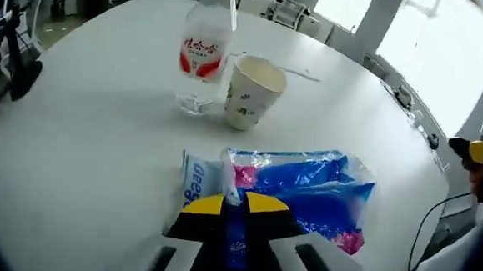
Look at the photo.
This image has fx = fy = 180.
The physical width of the paper cup comes out to 5.7cm.
The camera is separated from the paper cup by 18.3cm.
Measured end to end, the paper cup is approximately 9.6cm.
